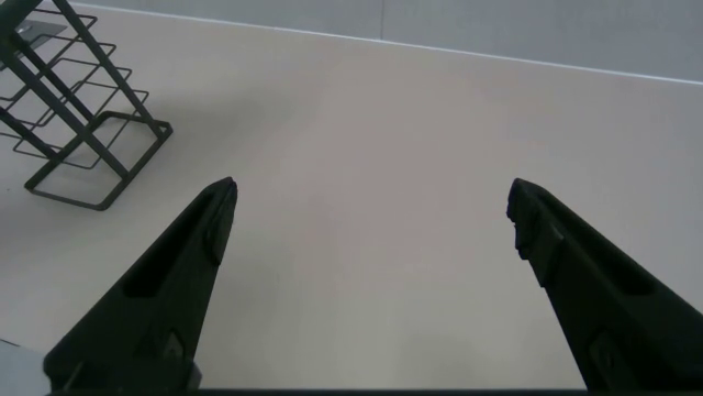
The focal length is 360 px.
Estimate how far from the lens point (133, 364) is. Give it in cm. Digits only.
5.9
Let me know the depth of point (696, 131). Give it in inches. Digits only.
18.1
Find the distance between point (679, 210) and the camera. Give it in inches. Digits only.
15.6
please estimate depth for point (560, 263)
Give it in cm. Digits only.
9.3
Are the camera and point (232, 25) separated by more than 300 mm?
Yes
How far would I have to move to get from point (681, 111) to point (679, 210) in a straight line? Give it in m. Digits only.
0.171
